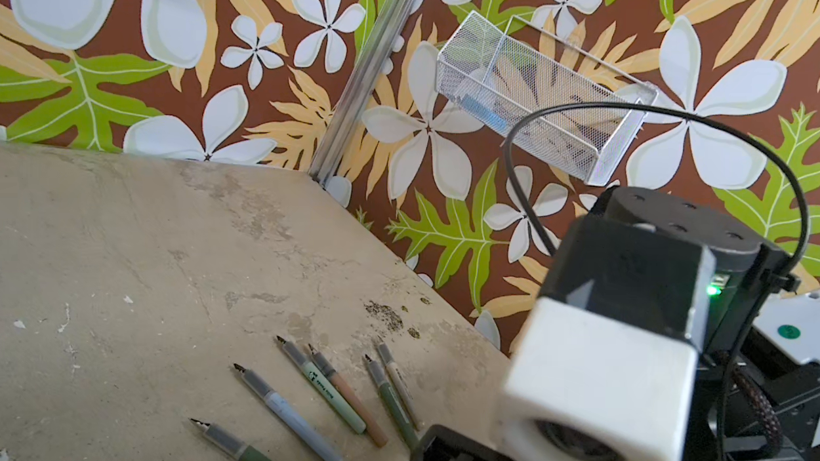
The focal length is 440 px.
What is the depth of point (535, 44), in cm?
68.8
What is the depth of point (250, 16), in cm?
58.8
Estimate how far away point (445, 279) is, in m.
0.81
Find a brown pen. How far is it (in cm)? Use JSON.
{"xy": [319, 360], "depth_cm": 43.5}
